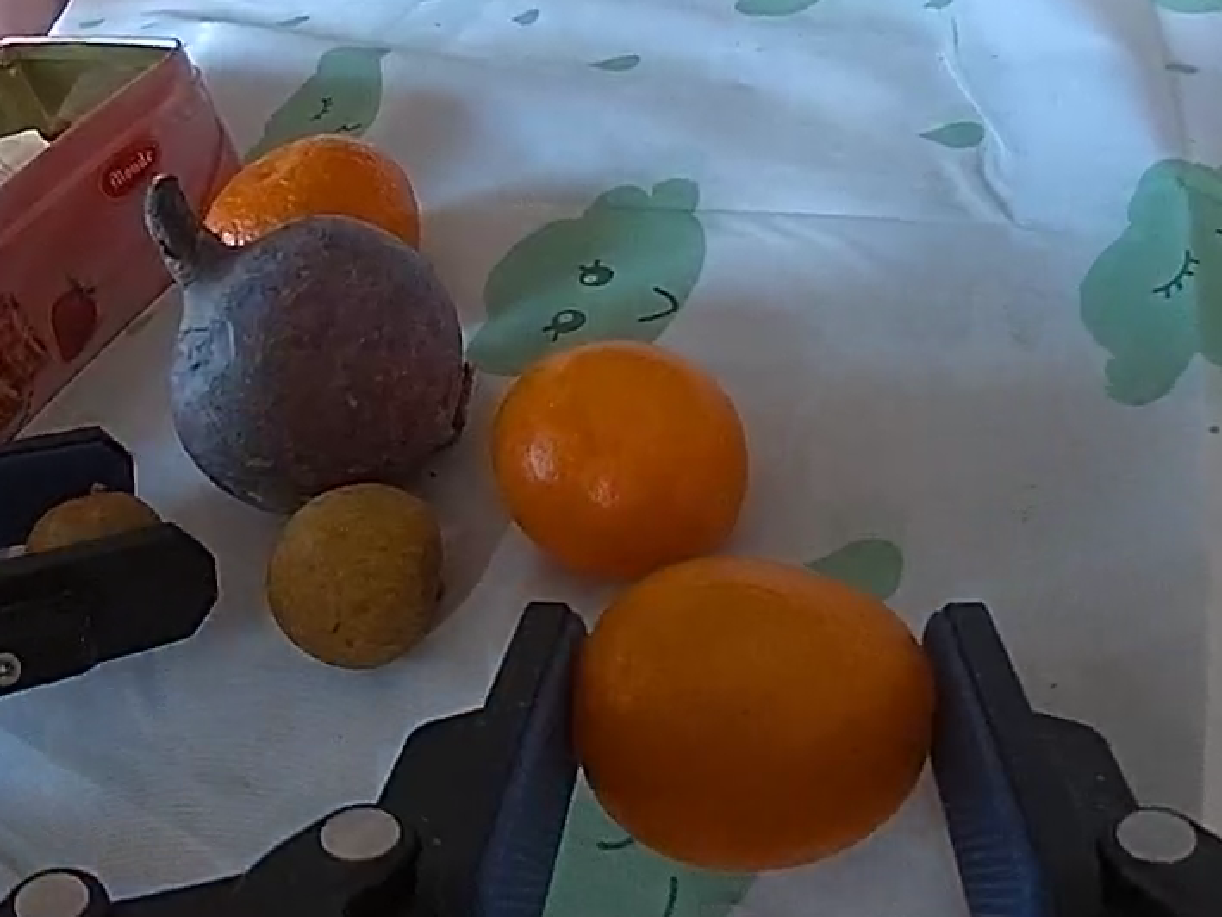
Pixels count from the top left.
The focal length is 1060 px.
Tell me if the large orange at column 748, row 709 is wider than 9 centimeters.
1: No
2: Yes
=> 1
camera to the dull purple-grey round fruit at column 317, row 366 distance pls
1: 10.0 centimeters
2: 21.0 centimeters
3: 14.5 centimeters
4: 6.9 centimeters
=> 3
